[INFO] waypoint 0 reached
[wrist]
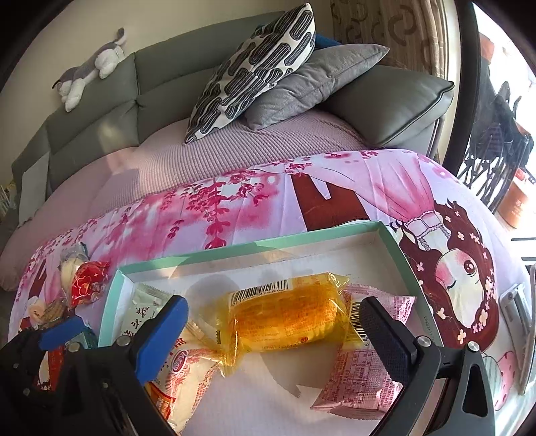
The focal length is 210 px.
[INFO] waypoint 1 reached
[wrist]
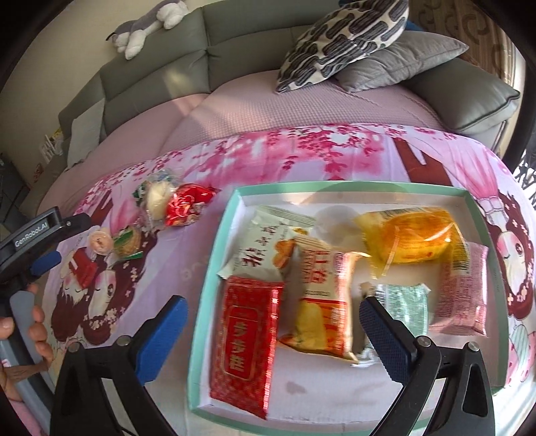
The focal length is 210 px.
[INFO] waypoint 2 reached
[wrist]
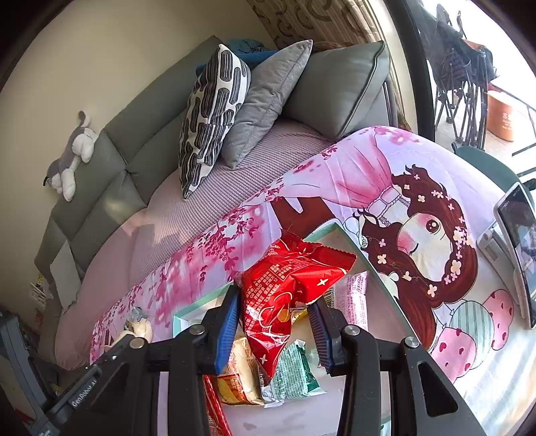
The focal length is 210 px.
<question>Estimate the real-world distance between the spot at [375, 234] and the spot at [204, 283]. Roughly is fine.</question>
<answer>about 29 centimeters</answer>
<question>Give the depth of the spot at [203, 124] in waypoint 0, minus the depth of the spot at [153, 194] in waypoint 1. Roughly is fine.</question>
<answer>16 centimeters</answer>
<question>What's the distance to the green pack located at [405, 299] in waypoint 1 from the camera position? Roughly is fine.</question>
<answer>about 13 centimeters</answer>
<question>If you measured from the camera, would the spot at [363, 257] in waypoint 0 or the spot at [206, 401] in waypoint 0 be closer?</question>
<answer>the spot at [206, 401] in waypoint 0</answer>
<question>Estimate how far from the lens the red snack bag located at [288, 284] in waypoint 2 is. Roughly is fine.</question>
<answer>about 10 centimeters</answer>
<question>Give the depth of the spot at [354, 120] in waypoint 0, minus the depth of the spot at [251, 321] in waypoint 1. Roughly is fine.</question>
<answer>24 centimeters</answer>
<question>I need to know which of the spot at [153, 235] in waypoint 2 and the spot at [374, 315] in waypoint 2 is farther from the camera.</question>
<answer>the spot at [153, 235] in waypoint 2</answer>
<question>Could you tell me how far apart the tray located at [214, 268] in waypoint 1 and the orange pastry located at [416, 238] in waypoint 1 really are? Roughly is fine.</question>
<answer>about 18 centimeters</answer>
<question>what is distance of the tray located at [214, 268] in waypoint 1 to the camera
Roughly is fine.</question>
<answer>about 18 centimeters</answer>
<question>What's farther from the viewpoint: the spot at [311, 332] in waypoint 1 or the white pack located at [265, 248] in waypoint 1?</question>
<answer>the white pack located at [265, 248] in waypoint 1</answer>
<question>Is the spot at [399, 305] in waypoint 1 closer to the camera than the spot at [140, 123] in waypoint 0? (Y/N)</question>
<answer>Y</answer>
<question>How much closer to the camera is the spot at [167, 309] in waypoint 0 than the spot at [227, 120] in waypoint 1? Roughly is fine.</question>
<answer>31 centimeters</answer>
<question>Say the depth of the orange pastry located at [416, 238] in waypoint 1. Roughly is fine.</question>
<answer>about 14 centimeters</answer>
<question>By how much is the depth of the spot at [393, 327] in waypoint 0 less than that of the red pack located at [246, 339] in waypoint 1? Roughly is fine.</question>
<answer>7 centimeters</answer>
